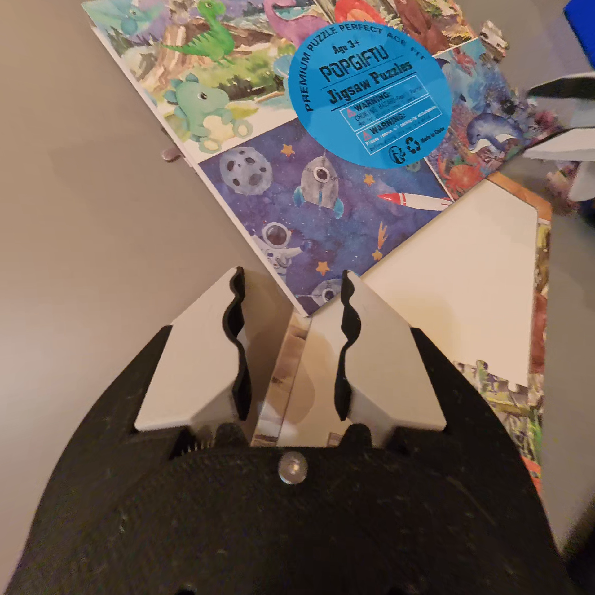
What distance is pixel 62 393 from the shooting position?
0.118 meters

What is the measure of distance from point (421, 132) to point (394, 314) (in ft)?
0.629

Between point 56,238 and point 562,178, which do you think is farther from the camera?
point 562,178

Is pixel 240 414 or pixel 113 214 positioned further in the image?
pixel 113 214

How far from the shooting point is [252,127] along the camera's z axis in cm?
16.3

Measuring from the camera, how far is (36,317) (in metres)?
0.121

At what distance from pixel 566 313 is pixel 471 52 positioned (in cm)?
27.0

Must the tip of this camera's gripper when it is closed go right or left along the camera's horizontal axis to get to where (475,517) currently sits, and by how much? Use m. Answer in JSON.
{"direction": "right", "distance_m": 0.031}

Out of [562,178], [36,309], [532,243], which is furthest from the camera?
[562,178]

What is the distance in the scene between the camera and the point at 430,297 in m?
0.188

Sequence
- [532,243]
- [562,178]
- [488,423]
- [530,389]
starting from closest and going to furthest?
[488,423] < [530,389] < [532,243] < [562,178]

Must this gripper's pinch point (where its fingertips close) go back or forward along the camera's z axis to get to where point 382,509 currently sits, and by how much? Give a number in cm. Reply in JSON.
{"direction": "back", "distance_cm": 10.8}

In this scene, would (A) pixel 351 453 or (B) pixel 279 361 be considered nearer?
(A) pixel 351 453

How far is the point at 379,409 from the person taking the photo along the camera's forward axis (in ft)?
0.213

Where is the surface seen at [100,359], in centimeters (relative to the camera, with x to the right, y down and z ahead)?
(-9.9, 3.1, 12.5)

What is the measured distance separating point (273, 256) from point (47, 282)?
0.115 meters

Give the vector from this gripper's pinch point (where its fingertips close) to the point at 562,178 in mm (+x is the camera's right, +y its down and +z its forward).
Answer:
(274, -109, 106)

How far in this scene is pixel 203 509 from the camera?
4.4 centimetres

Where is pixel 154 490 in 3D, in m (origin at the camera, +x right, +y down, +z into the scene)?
(-0.027, 0.036, 0.047)

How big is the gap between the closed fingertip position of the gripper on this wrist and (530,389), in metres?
0.210

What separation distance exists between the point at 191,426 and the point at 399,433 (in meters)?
0.051

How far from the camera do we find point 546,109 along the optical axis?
0.273 m

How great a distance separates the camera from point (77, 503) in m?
0.048

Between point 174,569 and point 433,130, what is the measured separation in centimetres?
28.6

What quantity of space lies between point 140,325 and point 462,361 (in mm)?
215

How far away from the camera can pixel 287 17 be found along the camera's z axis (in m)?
0.188

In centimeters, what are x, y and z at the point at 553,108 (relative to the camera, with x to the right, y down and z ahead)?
(28.3, -20.9, 27.6)
